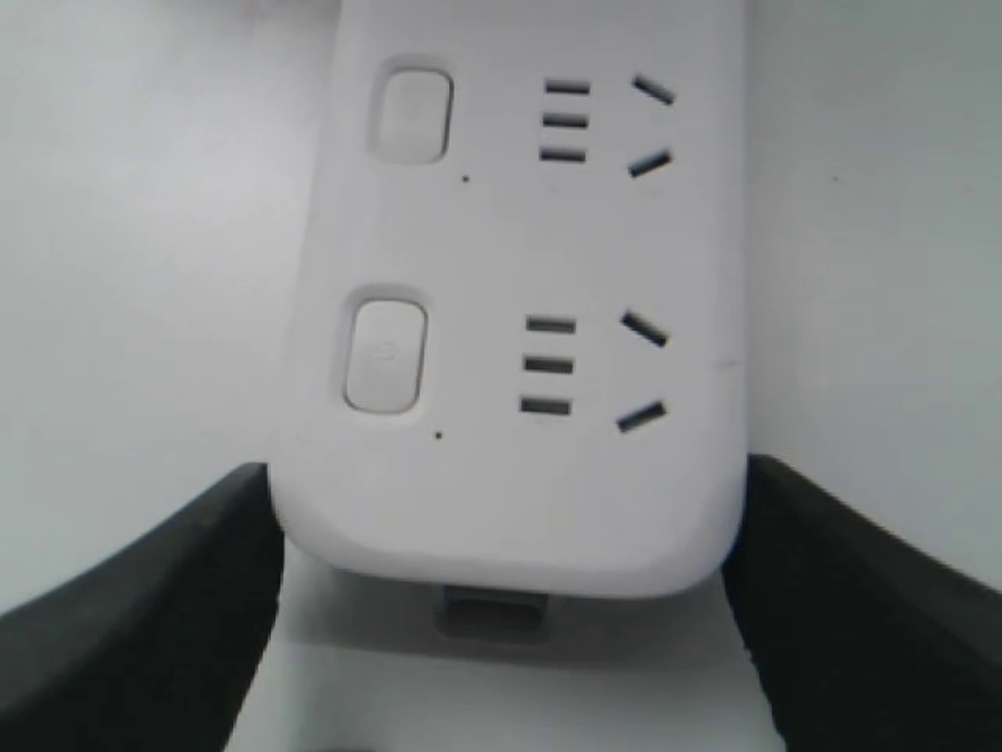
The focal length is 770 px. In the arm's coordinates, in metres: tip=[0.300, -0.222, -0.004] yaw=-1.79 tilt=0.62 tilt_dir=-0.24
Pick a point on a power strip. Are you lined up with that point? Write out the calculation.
Power strip: at (512, 411)
Going straight down, the gripper lands at: (508, 546)
Offset right in the picture ~ 0.000 m
Offset up in the picture ~ 0.017 m
Picture right, in the arm's axes = (cos(yaw), sin(yaw)) = (cos(-1.79), sin(-1.79)) = (-0.217, -0.976)
Picture up, in the arm's axes = (-sin(yaw), cos(yaw)) = (0.976, -0.217)
Move = offset right * picture right + offset up * picture up = 0.000 * (-0.217, -0.976) + 0.017 * (0.976, -0.217) = (0.017, -0.004) m
Target = tip + move = (0.300, -0.222) + (0.017, -0.004) = (0.317, -0.226) m
Distance to move = sqrt(0.017**2 + (-0.004)**2) = 0.017 m
Lined up (within 0.02 m)? 0.017 < 0.02, so yes
